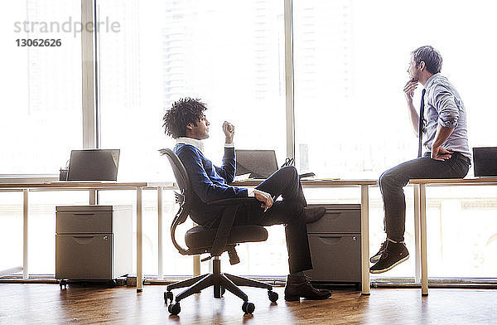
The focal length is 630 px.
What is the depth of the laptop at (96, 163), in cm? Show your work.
Endpoints: (68, 164), (118, 165)
Real size ≈ 36.6 cm
Size in the image = √((118 - 68)² + (165 - 164)²) = 50 px
Depth = focal length · real size / size in the image = 630 · 36.6 / 50 = 461.2 cm
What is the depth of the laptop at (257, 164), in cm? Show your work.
Endpoints: (236, 165), (278, 165)
Real size ≈ 29.5 cm
Size in the image = 278 - 236 = 42 px
Depth = focal length · real size / size in the image = 630 · 29.5 / 42 = 442.5 cm
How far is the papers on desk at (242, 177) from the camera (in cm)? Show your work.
Endpoints: (234, 178), (249, 176)
Real size ≈ 10.7 cm
Size in the image = √((249 - 234)² + (178 - 176)²) = 15 px
Depth = focal length · real size / size in the image = 630 · 10.7 / 15 = 449.4 cm
